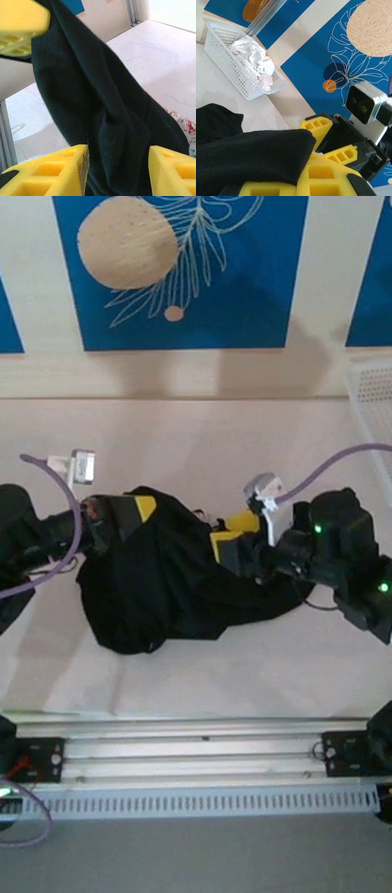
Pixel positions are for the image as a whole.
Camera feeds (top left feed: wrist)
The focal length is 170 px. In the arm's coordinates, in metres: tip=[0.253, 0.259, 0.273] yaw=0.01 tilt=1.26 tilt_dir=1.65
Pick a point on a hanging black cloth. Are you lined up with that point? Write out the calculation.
Hanging black cloth: at (109, 118)
Spot straight below the gripper: (128, 174)
Error right in the picture ≈ -0.009 m
Error up in the picture ≈ 0.029 m
Picture right, in the arm's axes = (cos(yaw), sin(yaw)) = (cos(0.01), sin(0.01)) = (1.000, 0.010)
Picture up, in the arm's axes = (-sin(yaw), cos(yaw)) = (-0.010, 1.000)
Move = error right * picture right + error up * picture up = -0.009 * (1.000, 0.010) + 0.029 * (-0.010, 1.000) = (-0.009, 0.029) m
Target = tip + move = (0.253, 0.259) + (-0.009, 0.029) = (0.244, 0.288) m
Length of the move = sqrt((-0.009)^2 + 0.029^2) = 0.030 m
Lined up (within 0.02 m)? 0.030 >= 0.02, so no
